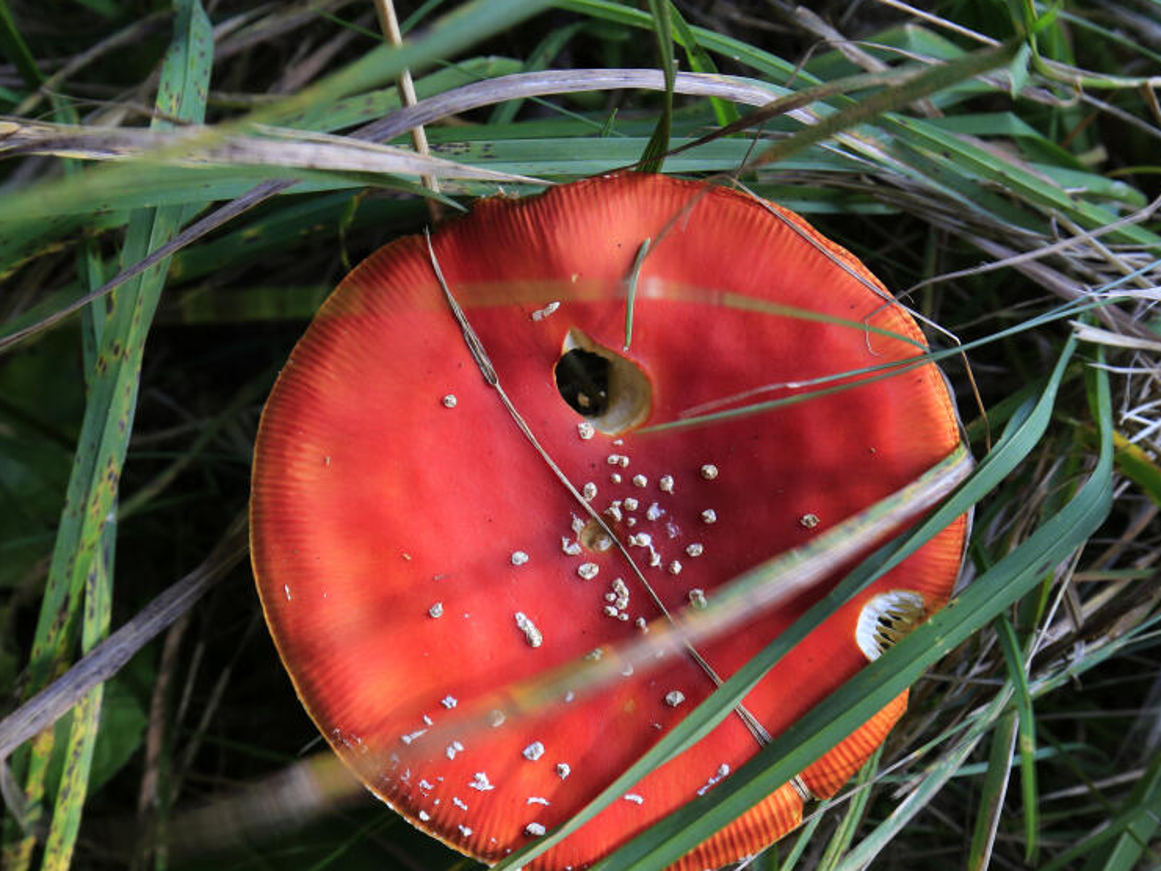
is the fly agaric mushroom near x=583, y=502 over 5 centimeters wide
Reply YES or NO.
YES

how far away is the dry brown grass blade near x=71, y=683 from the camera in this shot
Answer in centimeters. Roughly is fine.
21 centimeters

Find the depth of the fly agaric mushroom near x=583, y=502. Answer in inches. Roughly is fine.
8 inches

